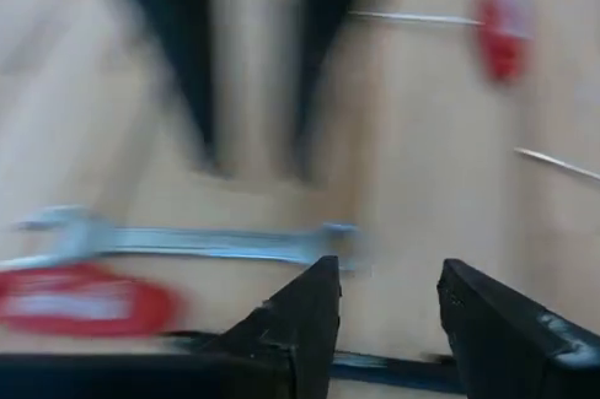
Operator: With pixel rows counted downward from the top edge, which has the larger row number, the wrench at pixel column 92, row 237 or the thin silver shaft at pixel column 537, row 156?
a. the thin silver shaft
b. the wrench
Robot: b.
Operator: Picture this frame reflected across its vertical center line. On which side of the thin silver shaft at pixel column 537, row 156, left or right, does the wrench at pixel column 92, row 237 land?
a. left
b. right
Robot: b.
